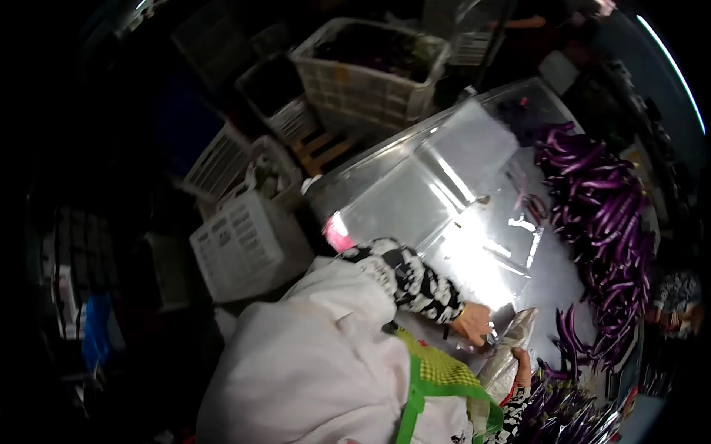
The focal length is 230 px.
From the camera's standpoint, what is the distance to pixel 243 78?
1.14m

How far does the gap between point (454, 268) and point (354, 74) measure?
753mm

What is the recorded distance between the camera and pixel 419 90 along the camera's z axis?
73.7 cm

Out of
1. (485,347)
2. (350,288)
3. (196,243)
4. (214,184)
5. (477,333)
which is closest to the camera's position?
(350,288)

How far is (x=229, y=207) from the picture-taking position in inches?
31.47

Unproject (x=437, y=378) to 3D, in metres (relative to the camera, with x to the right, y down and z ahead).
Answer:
(0.080, 0.184, 0.211)

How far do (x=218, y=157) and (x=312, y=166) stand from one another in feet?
1.95

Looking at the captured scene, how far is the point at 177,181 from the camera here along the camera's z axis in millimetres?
902

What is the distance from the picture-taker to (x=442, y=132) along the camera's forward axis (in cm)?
58.7

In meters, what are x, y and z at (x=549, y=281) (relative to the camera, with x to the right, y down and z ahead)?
(0.541, 0.180, 0.505)

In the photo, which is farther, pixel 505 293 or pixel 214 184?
pixel 214 184

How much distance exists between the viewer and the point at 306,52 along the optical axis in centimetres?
86.5

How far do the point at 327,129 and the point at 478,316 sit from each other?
128.1 cm

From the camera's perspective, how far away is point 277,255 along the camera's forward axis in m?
0.80

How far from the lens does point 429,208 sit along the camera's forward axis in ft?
1.79

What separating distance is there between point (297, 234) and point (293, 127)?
67.4 cm

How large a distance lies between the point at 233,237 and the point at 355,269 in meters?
0.76

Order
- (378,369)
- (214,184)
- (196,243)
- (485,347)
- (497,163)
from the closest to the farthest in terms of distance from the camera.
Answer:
(378,369) < (485,347) < (497,163) < (196,243) < (214,184)

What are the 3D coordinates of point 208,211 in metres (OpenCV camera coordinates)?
(-0.990, -0.062, 1.158)

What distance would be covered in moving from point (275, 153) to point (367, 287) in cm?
119.7

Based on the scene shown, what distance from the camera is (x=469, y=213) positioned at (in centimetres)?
54.5

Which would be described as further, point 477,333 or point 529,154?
point 529,154

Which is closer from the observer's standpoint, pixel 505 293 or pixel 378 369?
pixel 378 369
